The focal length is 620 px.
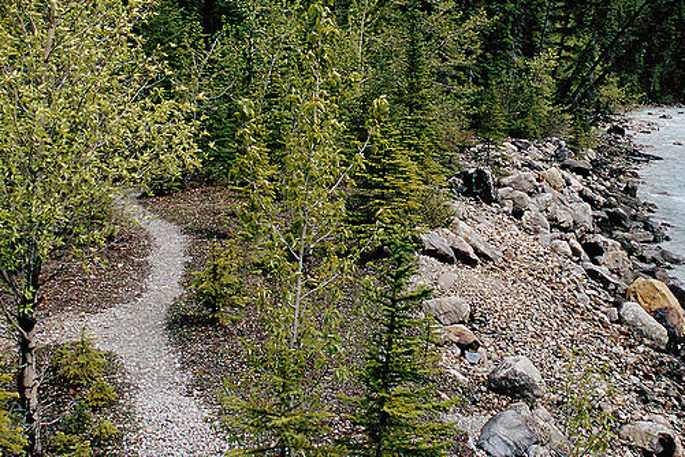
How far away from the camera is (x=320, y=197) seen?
6601mm

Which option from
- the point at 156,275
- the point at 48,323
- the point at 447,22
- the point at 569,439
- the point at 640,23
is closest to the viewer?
the point at 569,439

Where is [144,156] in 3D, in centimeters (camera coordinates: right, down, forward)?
(-250, -97, 810)

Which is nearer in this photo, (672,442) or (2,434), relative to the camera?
(2,434)

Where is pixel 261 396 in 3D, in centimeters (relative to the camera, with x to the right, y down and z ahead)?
(-100, 210, 858)

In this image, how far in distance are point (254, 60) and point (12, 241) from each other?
44.3ft

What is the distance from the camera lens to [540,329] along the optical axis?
48.7 ft

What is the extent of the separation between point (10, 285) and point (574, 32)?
49813 mm

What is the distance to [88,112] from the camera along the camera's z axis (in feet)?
24.9

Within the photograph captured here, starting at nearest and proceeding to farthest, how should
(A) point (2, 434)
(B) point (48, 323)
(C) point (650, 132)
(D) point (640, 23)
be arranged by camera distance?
1. (A) point (2, 434)
2. (B) point (48, 323)
3. (D) point (640, 23)
4. (C) point (650, 132)

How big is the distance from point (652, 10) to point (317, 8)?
39564 mm

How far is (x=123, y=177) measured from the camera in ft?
27.6

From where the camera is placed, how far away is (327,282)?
22.0 feet

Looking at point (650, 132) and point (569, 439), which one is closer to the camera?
point (569, 439)

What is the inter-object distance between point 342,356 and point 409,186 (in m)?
8.63

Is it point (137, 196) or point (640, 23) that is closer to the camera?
point (137, 196)

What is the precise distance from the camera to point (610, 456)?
35.0 feet

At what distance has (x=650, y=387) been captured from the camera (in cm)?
1357

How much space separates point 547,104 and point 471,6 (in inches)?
316

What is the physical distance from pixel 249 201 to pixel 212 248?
9.79m

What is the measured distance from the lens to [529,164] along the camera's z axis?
93.2 ft

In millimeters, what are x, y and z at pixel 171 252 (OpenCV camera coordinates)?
(-4566, 508, 17583)

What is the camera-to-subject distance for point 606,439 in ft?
35.5
